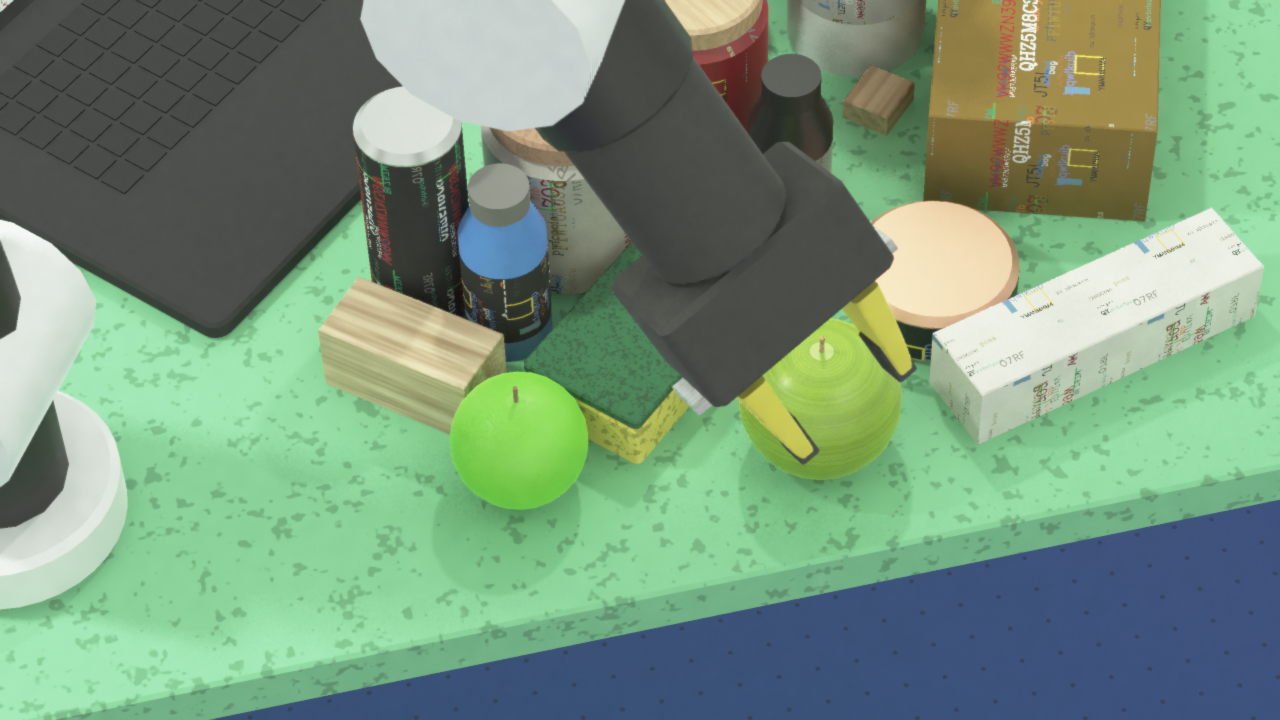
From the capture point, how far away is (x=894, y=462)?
1713mm

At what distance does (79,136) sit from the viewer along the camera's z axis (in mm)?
1847

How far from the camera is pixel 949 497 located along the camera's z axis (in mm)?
1699

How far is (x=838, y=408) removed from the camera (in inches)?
65.12

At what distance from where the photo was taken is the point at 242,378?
1755 millimetres

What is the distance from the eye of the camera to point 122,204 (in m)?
1.815

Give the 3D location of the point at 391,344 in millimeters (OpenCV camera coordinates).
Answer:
(-123, -8, 1711)

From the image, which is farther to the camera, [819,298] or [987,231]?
[987,231]

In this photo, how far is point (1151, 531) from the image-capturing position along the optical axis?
2.791 metres

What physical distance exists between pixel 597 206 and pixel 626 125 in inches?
17.02

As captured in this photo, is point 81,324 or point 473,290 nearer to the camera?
point 81,324

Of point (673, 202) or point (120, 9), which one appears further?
point (120, 9)

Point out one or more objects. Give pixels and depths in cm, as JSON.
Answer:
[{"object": "bottle", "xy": [505, 260], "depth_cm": 169.9}, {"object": "can", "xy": [944, 268], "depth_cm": 174.6}]

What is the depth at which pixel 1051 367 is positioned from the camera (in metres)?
1.702

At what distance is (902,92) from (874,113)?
21mm

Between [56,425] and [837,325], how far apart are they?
37.9 centimetres

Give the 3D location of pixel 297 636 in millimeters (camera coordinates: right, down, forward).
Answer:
(-164, 132, 1655)

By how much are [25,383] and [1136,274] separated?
55.5 cm
